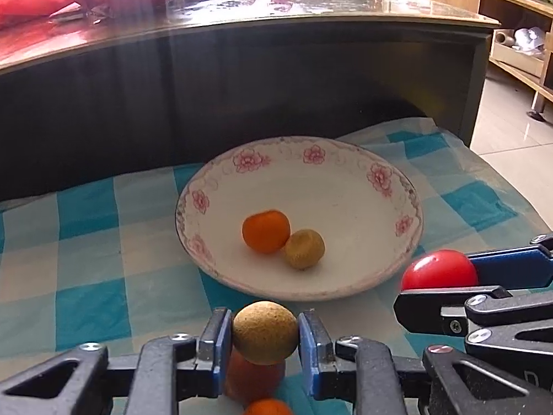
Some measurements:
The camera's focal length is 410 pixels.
- open gripper how much for the tan round longan-like fruit at (304, 248), in cm? Reply in plain English.
- About 2.6 cm across.
- Compute the norm of the vector from the small orange mandarin at (266, 230) to the blue-and-white checked cloth at (40, 271). Measure in cm. Reply in plain English.
- 18.4 cm
